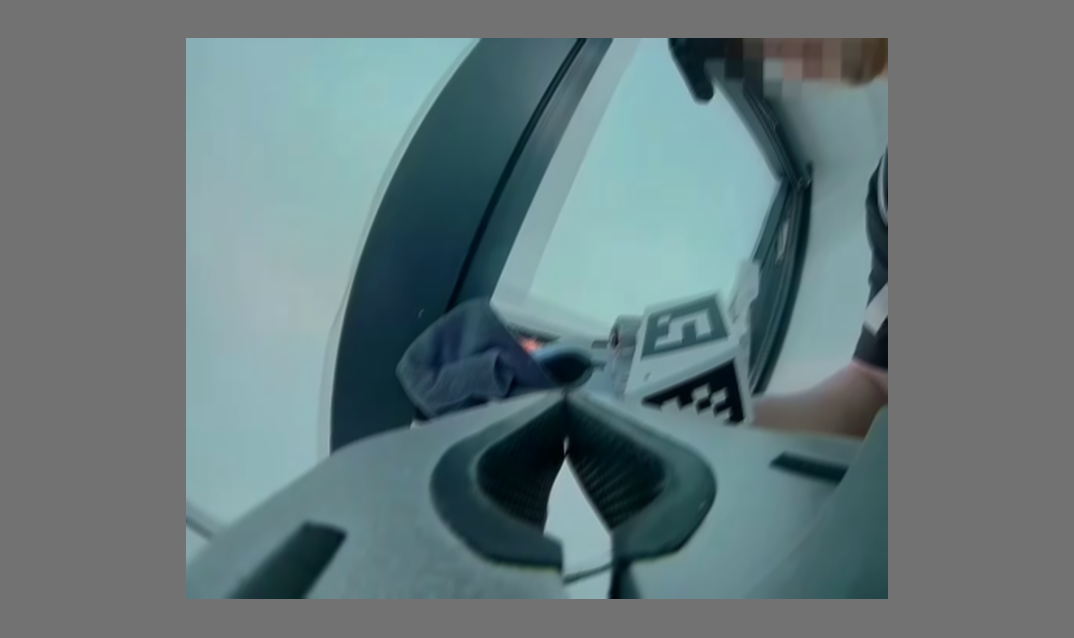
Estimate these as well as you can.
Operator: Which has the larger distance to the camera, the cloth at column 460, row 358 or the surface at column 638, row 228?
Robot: the surface at column 638, row 228
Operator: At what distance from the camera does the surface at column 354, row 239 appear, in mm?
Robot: approx. 273 millimetres
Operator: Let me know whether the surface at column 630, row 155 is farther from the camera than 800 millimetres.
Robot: no
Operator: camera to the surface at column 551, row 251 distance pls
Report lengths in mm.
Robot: approx. 421 millimetres
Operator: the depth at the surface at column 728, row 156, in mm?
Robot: approx. 423 millimetres
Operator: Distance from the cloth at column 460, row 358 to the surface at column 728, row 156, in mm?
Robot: approx. 784 millimetres
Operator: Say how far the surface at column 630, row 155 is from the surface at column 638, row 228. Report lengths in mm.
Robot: approx. 156 millimetres
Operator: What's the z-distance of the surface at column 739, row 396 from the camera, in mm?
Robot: approx. 99 millimetres
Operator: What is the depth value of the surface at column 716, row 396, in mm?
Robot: approx. 101 millimetres
